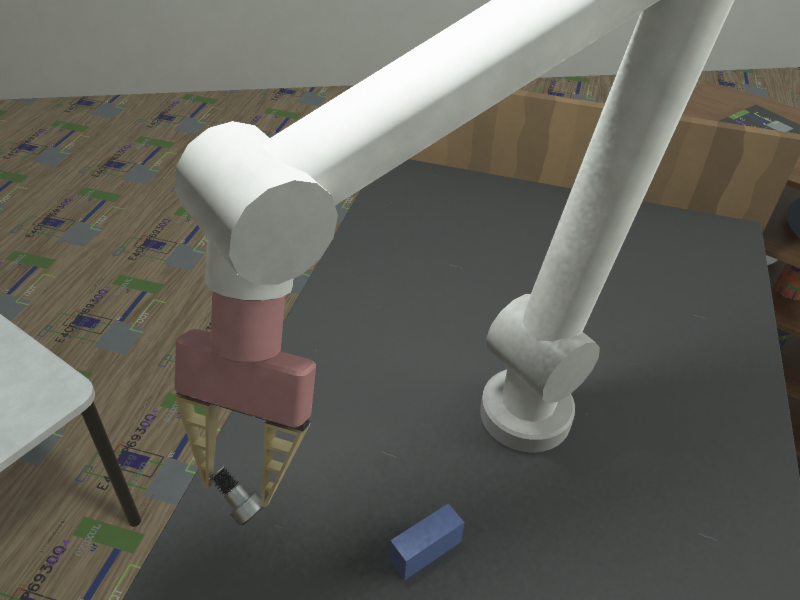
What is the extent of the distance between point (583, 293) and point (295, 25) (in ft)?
8.63

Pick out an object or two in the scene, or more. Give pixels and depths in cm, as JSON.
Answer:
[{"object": "block", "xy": [426, 541], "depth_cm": 77.8}]

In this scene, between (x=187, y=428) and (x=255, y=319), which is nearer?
(x=255, y=319)

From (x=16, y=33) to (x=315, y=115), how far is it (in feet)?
9.62

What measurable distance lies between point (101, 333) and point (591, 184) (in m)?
1.73

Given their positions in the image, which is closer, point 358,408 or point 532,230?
point 358,408

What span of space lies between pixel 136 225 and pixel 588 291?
79.69 inches

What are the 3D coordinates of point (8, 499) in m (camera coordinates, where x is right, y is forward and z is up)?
(-0.917, 1.674, -0.467)

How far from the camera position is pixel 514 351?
84.6 centimetres

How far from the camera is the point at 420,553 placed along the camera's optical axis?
77.2 cm

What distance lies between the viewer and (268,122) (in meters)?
3.00

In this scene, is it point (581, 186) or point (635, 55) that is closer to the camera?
point (635, 55)

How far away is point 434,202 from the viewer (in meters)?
1.32

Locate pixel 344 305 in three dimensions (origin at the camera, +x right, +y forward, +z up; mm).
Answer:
(-86, 1112, -9)

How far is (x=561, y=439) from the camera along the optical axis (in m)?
0.92

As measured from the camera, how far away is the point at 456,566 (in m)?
0.80

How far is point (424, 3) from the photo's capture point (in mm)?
3073

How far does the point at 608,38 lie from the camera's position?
331.6 centimetres
